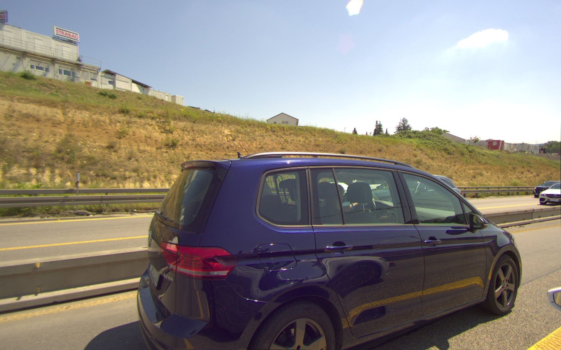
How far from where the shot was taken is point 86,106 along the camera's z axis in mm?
19245

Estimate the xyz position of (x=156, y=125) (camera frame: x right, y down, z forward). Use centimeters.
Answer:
(-900, -353, 2048)

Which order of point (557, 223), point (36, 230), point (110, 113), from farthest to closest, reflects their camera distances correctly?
1. point (110, 113)
2. point (557, 223)
3. point (36, 230)

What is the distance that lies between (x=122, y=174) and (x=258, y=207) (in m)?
14.5

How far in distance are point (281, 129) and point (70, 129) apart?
16.3 metres

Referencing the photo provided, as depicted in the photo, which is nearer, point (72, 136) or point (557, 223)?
point (557, 223)

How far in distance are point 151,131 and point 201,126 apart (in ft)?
12.6

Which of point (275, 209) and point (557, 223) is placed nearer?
point (275, 209)

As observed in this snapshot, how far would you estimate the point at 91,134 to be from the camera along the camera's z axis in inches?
667

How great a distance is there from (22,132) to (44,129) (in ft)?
3.18

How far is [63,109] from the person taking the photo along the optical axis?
18.1 meters

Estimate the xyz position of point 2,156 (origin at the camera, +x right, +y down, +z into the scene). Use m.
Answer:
(-12.88, -0.90, 13.21)

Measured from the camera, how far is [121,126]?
18557 mm

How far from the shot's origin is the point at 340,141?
98.4ft

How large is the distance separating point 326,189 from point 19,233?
25.8ft

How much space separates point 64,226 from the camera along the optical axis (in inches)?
297

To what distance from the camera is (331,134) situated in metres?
31.3

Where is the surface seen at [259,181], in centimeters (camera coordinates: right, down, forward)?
(-22, 4, 282)

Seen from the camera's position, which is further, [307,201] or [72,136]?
[72,136]

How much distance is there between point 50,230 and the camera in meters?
6.98

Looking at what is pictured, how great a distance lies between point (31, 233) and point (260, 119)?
21.8 meters

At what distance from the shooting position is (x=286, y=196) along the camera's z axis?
2.22 m

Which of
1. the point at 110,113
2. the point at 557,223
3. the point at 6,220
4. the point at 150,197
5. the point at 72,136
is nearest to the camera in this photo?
the point at 150,197
